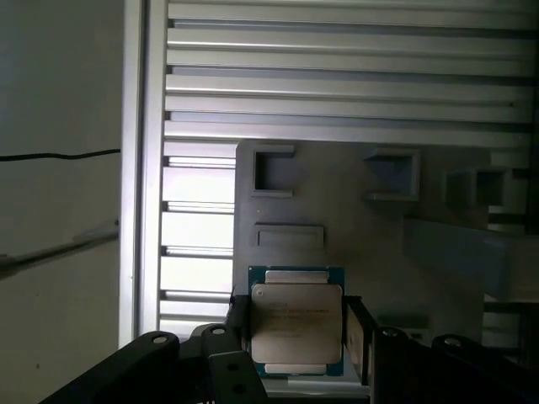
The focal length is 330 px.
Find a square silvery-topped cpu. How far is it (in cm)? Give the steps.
Pixel: (296, 300)
Edge pixels: (296, 267), (296, 374)
Apparent span = 374 - 267 = 107 px
Physical span ~ 5.0 cm
Distance from the camera = focal length * physical span / apparent span = 330 * 5.0 / 107 = 15.4 cm
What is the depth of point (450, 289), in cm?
28.6
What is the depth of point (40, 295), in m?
1.139
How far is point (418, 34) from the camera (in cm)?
28.3
